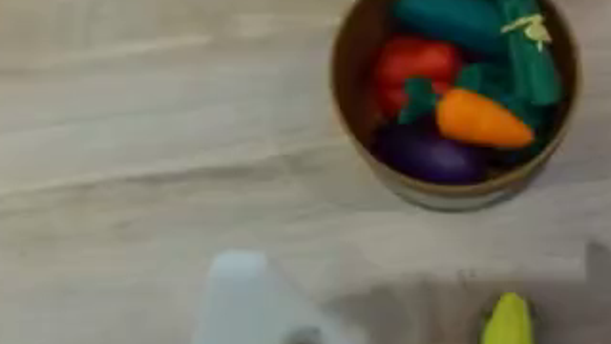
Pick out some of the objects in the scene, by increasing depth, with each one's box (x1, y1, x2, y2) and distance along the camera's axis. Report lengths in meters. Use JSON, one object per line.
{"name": "orange toy carrot", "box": [401, 78, 535, 149], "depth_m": 0.417}
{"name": "purple toy eggplant", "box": [374, 124, 487, 185], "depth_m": 0.425}
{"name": "red toy tomato", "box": [372, 36, 462, 118], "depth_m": 0.464}

